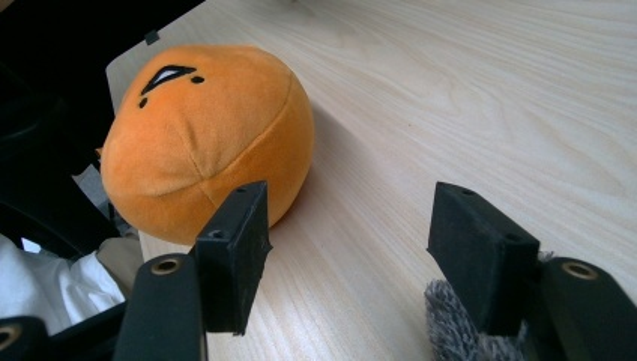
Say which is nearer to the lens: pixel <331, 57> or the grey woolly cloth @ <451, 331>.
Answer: The nearer one is the grey woolly cloth @ <451, 331>.
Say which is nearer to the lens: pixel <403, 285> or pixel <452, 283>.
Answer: The nearer one is pixel <452, 283>.
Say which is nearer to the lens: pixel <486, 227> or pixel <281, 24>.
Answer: The nearer one is pixel <486, 227>.
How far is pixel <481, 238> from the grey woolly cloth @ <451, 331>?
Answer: About 1.9 inches.
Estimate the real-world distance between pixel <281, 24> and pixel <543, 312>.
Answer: Close to 15.4 inches.
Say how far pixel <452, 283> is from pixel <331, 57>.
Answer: Approximately 10.3 inches.
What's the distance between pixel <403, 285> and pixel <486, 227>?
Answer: ~3.8 inches
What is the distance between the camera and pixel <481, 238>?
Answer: Somewhere near 2.9 inches.
